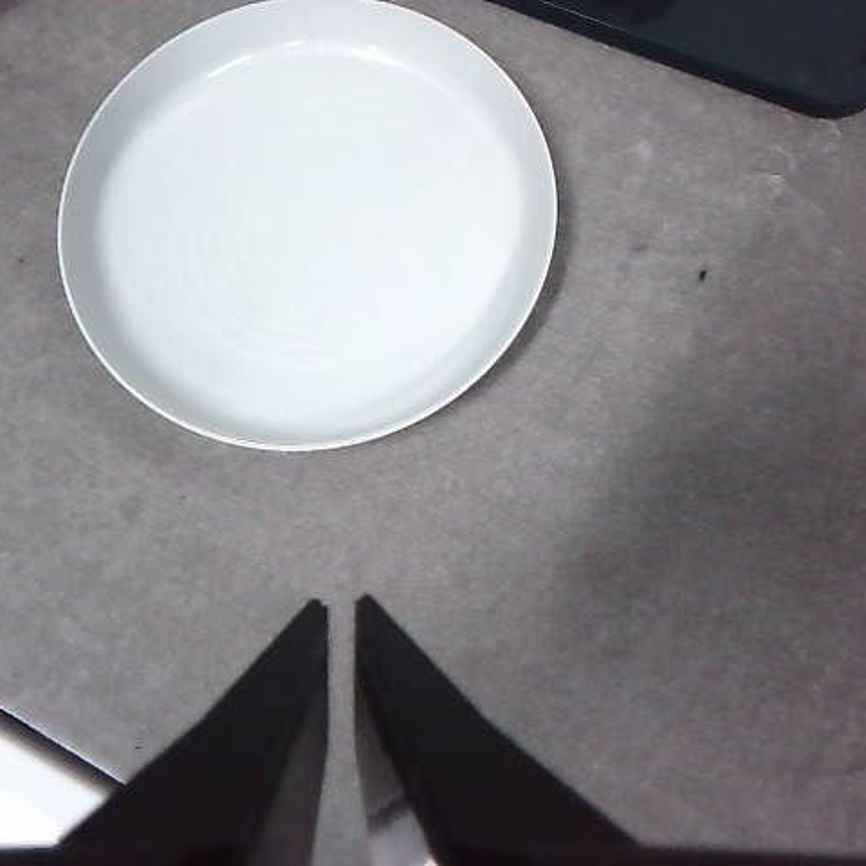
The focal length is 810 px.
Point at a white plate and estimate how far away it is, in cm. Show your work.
Pixel: (309, 208)
Endpoints: (60, 225), (554, 225)
Apparent size = 554 - 60 = 494 px
Actual size ~ 18.6 cm
Distance from the camera = focal length * actual size / apparent size = 810 * 18.6 / 494 = 30.5 cm
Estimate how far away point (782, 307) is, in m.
0.30
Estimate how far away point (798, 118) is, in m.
0.31
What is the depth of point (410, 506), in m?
0.29
